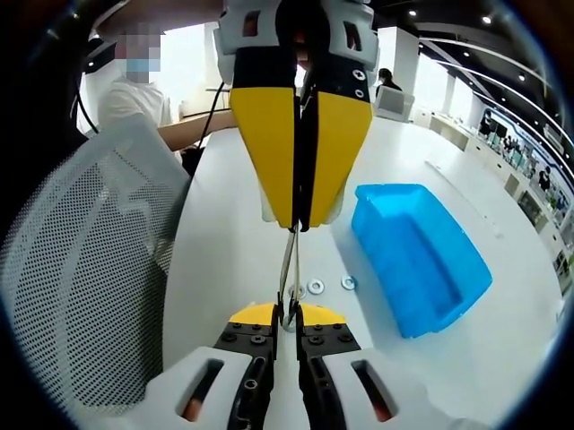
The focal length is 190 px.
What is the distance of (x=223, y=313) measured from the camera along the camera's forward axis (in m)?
0.145

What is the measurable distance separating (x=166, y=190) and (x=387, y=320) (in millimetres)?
326

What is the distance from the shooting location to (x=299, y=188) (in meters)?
0.065

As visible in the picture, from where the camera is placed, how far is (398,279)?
139 millimetres

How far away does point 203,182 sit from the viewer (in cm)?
28.7

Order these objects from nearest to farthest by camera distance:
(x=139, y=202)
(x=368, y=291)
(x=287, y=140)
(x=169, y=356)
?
1. (x=287, y=140)
2. (x=169, y=356)
3. (x=368, y=291)
4. (x=139, y=202)

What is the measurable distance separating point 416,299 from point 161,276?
0.267 metres

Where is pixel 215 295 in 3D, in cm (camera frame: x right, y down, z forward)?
(-6.8, 7.1, 15.7)

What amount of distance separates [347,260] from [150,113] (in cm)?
72.6

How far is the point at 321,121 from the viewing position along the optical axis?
0.055m

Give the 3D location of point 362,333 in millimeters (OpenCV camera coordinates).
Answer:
(64, 100, 134)

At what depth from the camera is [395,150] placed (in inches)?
17.08

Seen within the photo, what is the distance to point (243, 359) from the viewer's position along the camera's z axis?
5.2 cm

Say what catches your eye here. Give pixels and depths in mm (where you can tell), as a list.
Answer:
- container (417, 255): 191 mm
- mesh chair (82, 270)

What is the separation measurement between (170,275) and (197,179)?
184 millimetres

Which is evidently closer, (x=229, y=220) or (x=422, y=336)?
(x=422, y=336)

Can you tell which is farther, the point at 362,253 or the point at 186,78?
the point at 186,78

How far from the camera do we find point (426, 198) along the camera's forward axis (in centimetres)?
20.9
